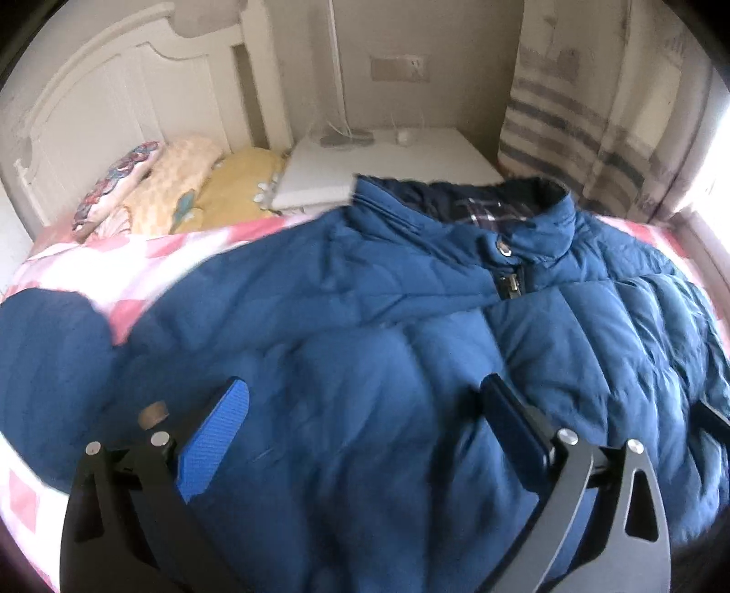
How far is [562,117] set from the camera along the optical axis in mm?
407

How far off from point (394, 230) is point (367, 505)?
166mm

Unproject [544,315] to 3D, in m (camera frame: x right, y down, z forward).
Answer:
(0.098, 0.008, 0.131)

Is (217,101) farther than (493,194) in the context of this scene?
Yes

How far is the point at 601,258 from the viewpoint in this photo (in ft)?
0.545

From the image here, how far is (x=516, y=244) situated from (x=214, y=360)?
20.1 centimetres

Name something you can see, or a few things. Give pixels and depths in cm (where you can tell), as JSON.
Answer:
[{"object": "white headboard", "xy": [114, 101]}, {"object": "large blue quilted jacket", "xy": [411, 329], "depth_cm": 13.4}, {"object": "white nightstand", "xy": [388, 160], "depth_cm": 60.9}]

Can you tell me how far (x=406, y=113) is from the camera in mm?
720

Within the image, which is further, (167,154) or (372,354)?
(167,154)

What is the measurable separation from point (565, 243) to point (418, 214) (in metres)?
0.116

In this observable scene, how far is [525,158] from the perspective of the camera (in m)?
0.528

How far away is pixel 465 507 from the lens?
0.082 metres

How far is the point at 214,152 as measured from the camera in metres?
0.670

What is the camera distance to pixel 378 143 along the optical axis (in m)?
0.670

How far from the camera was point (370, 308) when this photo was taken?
154 millimetres

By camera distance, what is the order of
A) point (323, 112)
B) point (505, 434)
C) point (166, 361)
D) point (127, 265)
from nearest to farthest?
point (505, 434) → point (166, 361) → point (127, 265) → point (323, 112)

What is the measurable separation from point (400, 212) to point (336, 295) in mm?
83

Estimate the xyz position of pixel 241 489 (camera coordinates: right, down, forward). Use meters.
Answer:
(-0.051, 0.079, 0.091)
